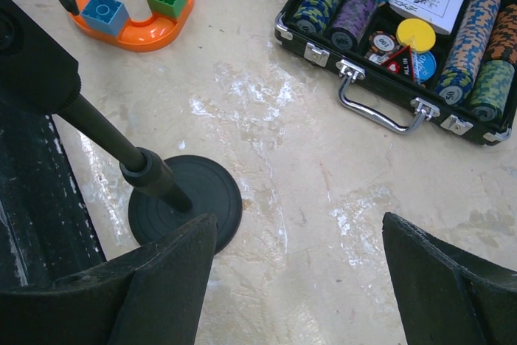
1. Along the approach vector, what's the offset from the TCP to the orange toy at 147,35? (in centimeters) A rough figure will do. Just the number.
29
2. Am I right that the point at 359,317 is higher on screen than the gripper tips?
no
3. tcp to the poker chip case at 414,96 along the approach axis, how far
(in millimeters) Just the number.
235
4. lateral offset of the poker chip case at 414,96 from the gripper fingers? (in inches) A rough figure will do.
5 right
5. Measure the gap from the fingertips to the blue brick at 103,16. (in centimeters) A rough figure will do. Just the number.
34
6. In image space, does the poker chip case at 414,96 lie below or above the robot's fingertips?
above
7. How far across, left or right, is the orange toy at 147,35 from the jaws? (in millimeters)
173 left
